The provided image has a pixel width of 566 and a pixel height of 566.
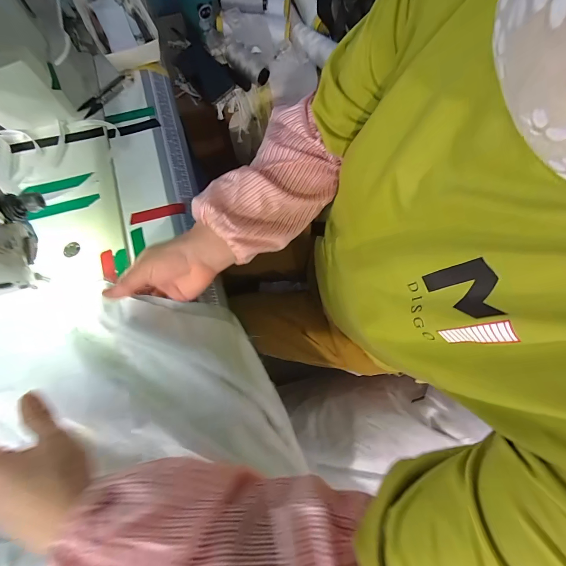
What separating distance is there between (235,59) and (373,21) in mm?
582

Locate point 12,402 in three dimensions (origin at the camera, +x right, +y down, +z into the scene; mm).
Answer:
(-317, 140, 328)

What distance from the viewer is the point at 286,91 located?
709mm

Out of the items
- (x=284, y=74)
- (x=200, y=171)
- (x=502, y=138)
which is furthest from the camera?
(x=200, y=171)

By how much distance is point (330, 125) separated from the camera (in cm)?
29.4

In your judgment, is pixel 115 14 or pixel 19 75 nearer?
pixel 19 75

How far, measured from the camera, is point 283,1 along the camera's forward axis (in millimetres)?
693

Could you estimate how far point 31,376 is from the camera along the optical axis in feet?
1.105

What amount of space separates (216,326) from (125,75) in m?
0.444

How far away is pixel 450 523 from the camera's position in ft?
0.531

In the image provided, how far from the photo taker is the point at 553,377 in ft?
0.465

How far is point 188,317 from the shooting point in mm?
353

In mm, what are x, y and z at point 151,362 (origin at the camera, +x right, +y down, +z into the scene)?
(-158, 95, 337)

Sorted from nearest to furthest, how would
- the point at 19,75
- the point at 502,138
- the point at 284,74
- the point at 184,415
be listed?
the point at 502,138 < the point at 184,415 < the point at 19,75 < the point at 284,74

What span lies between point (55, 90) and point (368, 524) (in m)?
0.622

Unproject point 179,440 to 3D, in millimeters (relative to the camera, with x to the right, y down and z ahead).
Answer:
(-111, 169, 301)

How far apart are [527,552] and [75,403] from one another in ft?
1.233

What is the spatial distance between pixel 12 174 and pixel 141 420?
0.416 metres

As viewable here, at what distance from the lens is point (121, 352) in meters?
0.350

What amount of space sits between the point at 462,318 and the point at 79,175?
0.521 metres

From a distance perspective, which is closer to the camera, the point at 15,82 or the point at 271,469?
the point at 271,469

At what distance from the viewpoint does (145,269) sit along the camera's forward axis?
0.984ft

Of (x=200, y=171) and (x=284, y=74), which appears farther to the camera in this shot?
(x=200, y=171)
